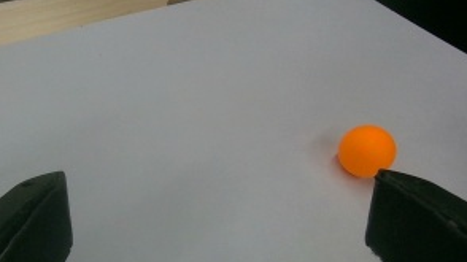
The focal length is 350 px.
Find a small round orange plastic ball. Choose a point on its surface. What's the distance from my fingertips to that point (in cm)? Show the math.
Where the fingertips would meet: pixel (213, 188), depth ≈ 11.4 cm
Small round orange plastic ball: pixel (367, 148), depth ≈ 24.9 cm
Ahead = object depth - fingertip depth = 24.9 - 11.4 = 13.5 cm
Right of the fingertips ≈ 12.3 cm
Down from the fingertips ≈ -2.0 cm
Straight-line distance = √(ahead² + right² + down²) = √(13.5² + 12.3² + (-2.0)²) = 18.4 cm
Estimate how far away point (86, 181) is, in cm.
23.1
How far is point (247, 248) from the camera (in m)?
0.220
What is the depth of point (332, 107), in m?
0.323
